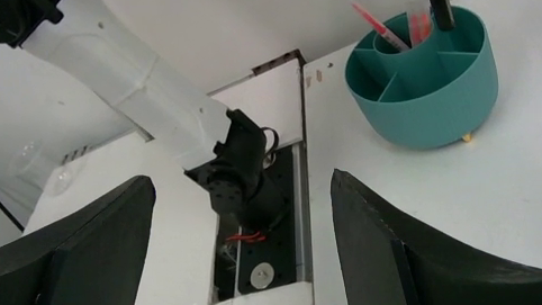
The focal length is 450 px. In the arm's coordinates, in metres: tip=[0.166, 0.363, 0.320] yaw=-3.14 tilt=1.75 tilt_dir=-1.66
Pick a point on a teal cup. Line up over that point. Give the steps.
Teal cup: pixel (421, 80)
Where the gripper would land: below the image
Offset right in the image ≈ 0.082 m
Offset up in the image ≈ 0.276 m
Image right, in the arm's axes = (cos(yaw), sin(yaw)) = (cos(-3.14), sin(-3.14)) = (-1.000, -0.002)
Image up, in the arm's axes = (-sin(yaw), cos(yaw)) = (0.002, -1.000)
Move = offset right * image right + offset up * image up = 0.082 * (-1.000, -0.002) + 0.276 * (0.002, -1.000) = (-0.081, -0.276) m
Target = tip + move = (0.166, 0.363) + (-0.081, -0.276) = (0.085, 0.087) m
Distance to move = sqrt((-0.081)^2 + (-0.276)^2) = 0.288 m
Lined up already (within 0.02 m)? 0.288 >= 0.02, so no
